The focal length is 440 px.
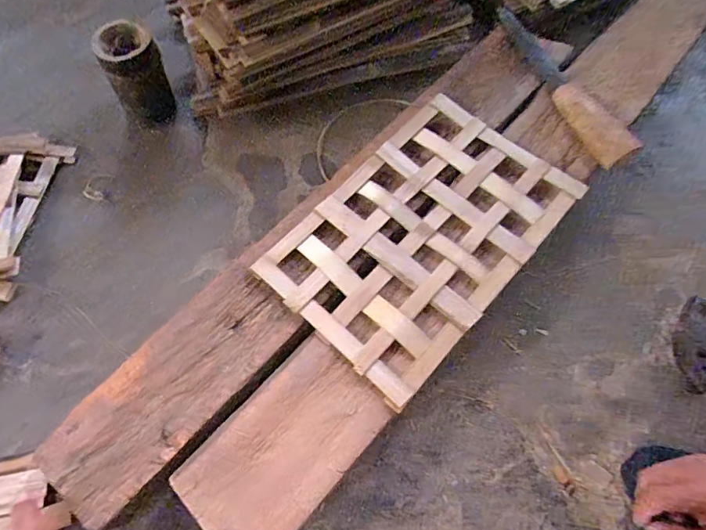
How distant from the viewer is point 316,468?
0.415 m

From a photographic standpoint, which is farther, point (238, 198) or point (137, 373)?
point (238, 198)

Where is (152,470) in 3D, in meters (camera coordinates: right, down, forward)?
(-0.195, 0.199, 0.411)

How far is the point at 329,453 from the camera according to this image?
0.420 metres

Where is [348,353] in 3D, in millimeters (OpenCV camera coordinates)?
(-5, 93, 457)

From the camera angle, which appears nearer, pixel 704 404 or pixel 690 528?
pixel 690 528

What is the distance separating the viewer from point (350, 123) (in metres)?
0.670

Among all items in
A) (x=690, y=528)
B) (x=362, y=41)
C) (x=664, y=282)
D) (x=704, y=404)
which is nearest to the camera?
(x=690, y=528)

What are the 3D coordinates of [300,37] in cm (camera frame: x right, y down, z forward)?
(-7.0, -30.2, 58.2)

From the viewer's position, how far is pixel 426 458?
46.9 centimetres

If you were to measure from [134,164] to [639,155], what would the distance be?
0.655 metres

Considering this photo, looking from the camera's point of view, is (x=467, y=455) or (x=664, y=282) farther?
(x=664, y=282)

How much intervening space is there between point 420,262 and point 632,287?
271mm

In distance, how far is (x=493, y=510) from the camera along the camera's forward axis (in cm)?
45.2

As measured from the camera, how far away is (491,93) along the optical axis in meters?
0.627

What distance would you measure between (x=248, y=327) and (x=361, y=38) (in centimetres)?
44.1

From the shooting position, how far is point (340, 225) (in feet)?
1.709

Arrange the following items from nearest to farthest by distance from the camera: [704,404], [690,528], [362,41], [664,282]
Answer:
1. [690,528]
2. [704,404]
3. [664,282]
4. [362,41]

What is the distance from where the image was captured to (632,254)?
22.20 inches

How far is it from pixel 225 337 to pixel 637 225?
533 mm

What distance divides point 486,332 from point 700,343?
0.249 metres

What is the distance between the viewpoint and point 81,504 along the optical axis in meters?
0.397

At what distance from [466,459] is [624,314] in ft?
0.861
